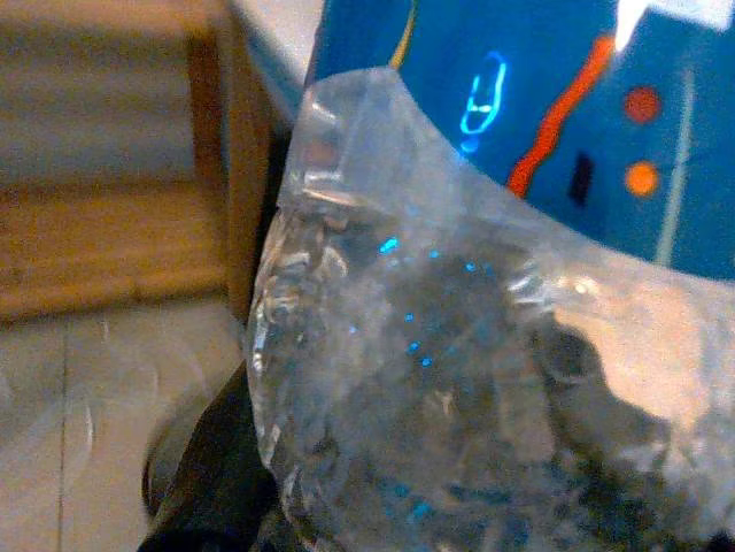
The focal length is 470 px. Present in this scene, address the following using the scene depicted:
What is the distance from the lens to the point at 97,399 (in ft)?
2.609

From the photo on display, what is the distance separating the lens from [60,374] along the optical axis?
820mm

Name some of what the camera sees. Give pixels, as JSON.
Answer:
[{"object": "crinkled bottle", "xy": [459, 346]}]

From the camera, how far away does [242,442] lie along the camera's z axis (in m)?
0.070

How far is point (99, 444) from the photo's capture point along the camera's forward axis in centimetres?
74.7

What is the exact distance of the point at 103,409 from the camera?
0.784 m

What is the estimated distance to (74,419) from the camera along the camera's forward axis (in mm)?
768
